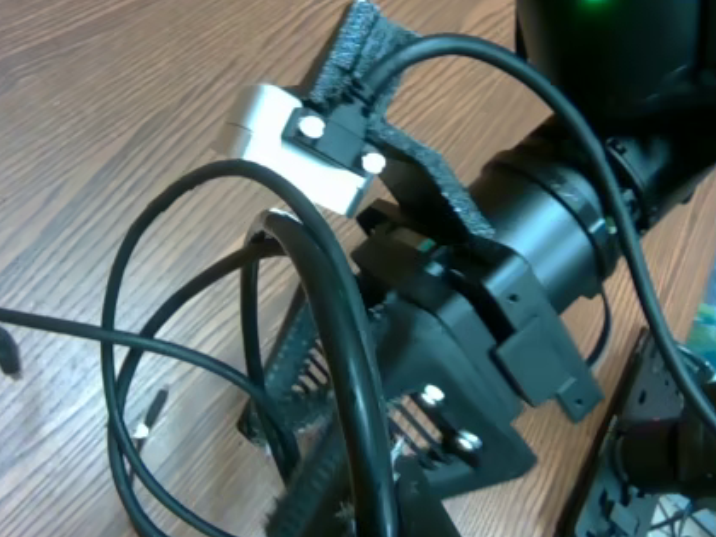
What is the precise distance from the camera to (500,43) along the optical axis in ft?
2.188

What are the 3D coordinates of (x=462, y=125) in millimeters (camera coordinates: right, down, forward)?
(113, -154, 595)

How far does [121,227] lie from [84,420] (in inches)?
5.60

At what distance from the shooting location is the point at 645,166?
0.182 meters

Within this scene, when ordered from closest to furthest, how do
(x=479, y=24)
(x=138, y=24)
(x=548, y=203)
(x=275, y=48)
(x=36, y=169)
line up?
(x=548, y=203) < (x=36, y=169) < (x=138, y=24) < (x=275, y=48) < (x=479, y=24)

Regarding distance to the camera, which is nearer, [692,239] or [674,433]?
[674,433]

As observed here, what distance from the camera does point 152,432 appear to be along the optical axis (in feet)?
1.260

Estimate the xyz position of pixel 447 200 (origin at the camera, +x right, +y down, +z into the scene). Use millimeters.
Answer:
(26, -20, 161)

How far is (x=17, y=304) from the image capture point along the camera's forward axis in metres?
0.384

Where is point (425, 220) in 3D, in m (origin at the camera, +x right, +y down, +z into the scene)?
(0.022, -0.016, 0.182)

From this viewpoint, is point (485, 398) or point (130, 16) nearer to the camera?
point (485, 398)

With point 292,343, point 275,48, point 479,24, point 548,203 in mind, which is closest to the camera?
point 548,203

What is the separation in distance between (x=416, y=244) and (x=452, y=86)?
0.484 m

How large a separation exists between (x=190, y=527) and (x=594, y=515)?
329mm

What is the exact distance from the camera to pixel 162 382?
1.306 feet

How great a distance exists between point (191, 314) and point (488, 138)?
0.367 meters

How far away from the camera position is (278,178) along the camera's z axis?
128mm

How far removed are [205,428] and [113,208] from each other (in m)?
0.180

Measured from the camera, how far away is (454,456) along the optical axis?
0.537 feet

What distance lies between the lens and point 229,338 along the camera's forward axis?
426 mm

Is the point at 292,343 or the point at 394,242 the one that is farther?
the point at 292,343

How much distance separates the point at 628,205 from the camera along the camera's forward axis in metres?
0.185
